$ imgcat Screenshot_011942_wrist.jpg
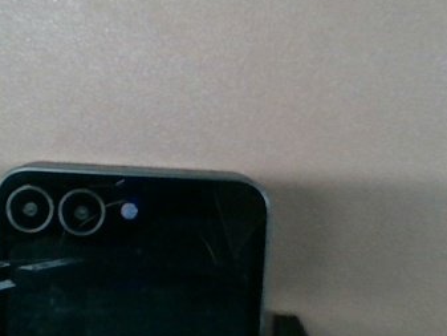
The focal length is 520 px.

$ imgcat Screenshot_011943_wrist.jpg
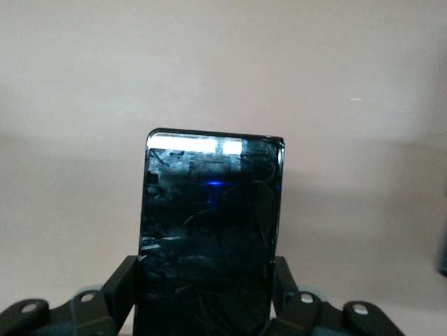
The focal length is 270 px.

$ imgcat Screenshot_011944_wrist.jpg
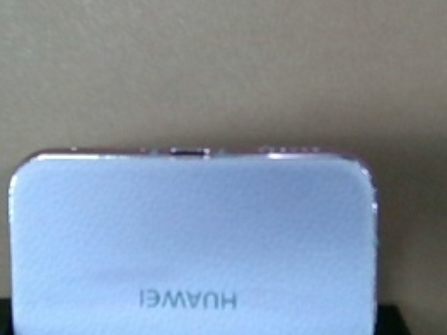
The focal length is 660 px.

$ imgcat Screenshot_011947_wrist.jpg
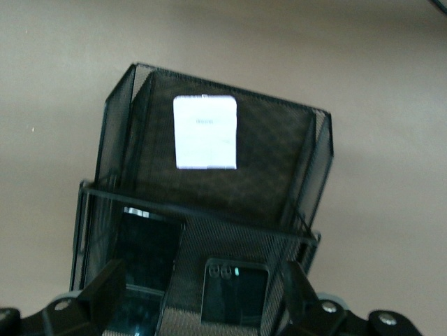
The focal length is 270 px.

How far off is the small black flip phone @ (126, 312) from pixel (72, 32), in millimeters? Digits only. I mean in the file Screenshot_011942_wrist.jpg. 78
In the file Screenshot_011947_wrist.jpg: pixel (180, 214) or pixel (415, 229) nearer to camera pixel (180, 214)
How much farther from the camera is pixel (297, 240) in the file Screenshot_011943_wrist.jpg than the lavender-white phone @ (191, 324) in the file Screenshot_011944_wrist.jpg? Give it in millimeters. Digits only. 215
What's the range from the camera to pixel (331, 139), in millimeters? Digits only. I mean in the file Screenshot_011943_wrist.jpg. 340
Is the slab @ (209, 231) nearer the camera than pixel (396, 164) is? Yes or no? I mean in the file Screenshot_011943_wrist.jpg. yes
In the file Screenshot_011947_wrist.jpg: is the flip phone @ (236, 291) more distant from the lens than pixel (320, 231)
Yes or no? no
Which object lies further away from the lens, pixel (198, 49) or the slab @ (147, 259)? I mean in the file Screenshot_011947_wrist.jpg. pixel (198, 49)
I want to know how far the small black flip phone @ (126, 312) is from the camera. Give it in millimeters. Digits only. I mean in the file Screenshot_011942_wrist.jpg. 132
